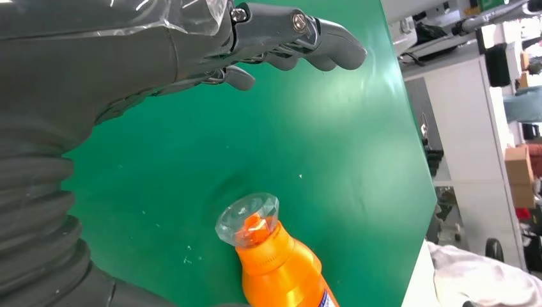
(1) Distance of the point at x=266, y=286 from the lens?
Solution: around 23.3 centimetres
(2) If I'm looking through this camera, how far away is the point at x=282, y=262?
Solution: around 23.4 centimetres
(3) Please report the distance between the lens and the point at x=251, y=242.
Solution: around 22.9 centimetres
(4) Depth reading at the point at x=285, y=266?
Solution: around 23.4 centimetres
